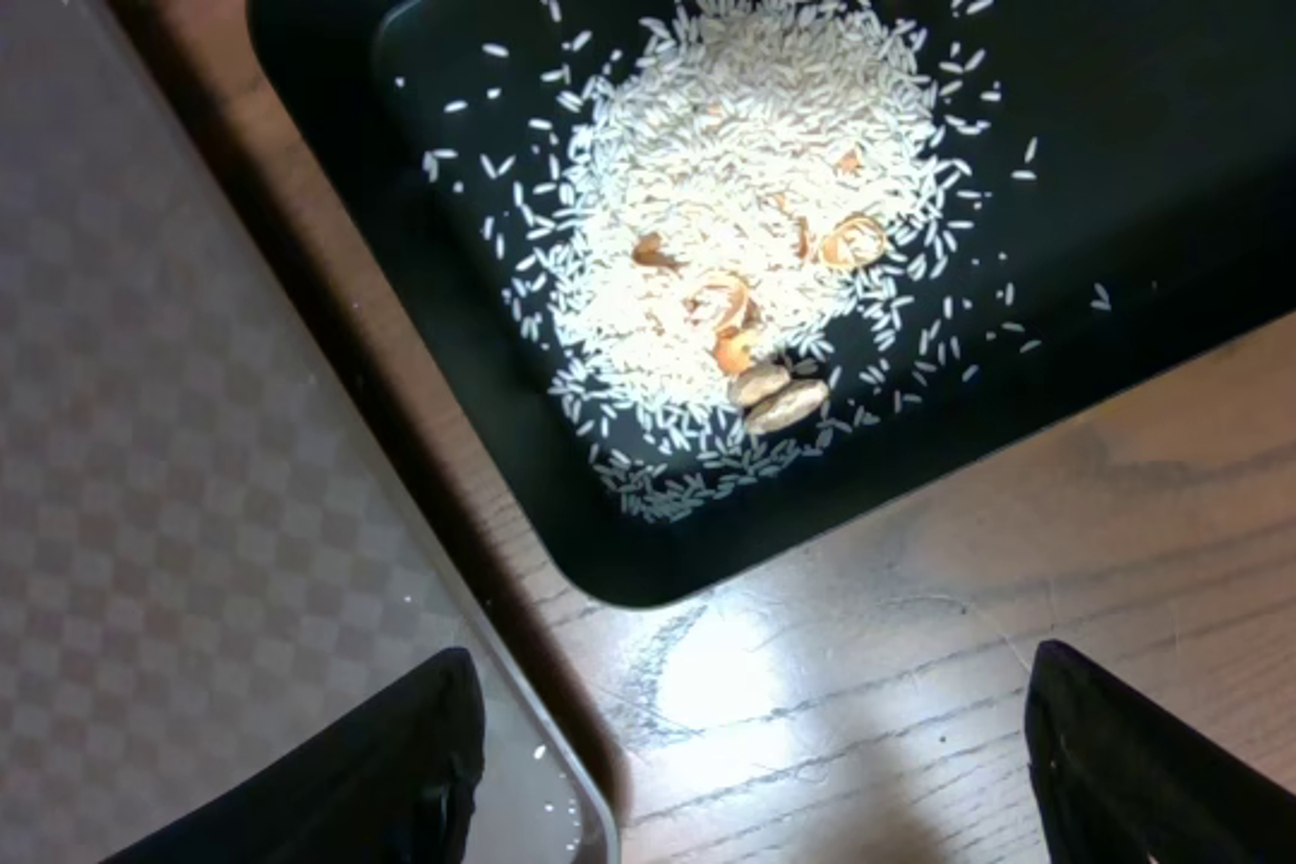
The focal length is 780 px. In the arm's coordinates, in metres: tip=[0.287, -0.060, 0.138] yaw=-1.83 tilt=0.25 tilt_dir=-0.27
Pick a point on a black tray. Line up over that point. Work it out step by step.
Black tray: pixel (1278, 133)
Where the gripper would land: (740, 454)
Error right in the picture ≈ 0.151 m
Error up in the picture ≈ 0.095 m
Picture right, in the arm's axes = (cos(yaw), sin(yaw)) = (cos(-1.83), sin(-1.83)) = (-0.256, -0.967)
Picture up, in the arm's axes = (-sin(yaw), cos(yaw)) = (0.967, -0.256)
Move = error right × picture right + error up × picture up = 0.151 × (-0.256, -0.967) + 0.095 × (0.967, -0.256) = (0.053, -0.170) m
New position = tip + move = (0.287, -0.060) + (0.053, -0.170) = (0.340, -0.230) m
Length of the move = √(0.053² + (-0.170)²) = 0.178 m
Lined up before moving (within 0.02 m)? 0.178 ≥ 0.02, so no
